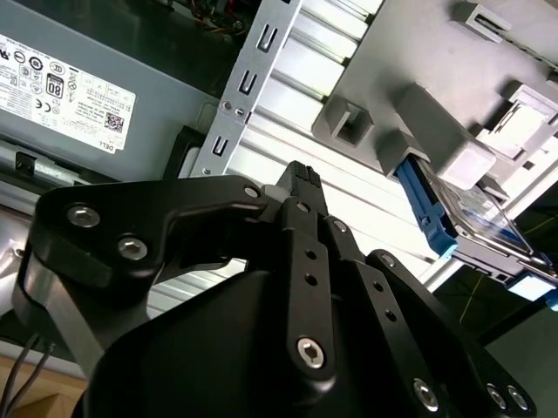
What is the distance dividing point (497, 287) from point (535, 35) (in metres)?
1.598

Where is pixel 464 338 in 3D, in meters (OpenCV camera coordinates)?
(0.050, 0.035, 0.092)

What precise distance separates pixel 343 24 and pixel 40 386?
1130mm

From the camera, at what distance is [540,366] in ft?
5.021

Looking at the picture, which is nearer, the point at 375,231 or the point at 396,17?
the point at 396,17

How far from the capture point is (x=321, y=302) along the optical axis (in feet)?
0.259

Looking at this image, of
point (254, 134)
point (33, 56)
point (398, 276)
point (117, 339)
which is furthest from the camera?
point (254, 134)

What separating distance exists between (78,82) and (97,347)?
0.171 metres

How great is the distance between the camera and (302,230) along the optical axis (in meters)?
0.110

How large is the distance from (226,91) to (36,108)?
0.115m

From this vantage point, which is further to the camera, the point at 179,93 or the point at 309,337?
the point at 179,93

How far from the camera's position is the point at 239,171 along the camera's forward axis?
391mm

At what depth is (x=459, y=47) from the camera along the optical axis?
303mm

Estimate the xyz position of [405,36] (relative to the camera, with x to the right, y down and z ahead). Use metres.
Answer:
(0.113, -0.151, 0.301)

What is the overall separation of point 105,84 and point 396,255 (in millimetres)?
385

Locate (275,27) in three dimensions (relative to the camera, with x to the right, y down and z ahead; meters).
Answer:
(-0.001, -0.080, 0.152)

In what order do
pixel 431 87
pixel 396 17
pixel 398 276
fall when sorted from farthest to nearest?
1. pixel 431 87
2. pixel 396 17
3. pixel 398 276

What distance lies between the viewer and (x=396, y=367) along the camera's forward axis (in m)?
0.068

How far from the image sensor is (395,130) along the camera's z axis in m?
0.349

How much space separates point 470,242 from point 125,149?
234 millimetres

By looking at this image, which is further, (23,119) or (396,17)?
(396,17)

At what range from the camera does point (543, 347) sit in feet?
5.042

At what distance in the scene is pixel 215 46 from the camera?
0.294 metres
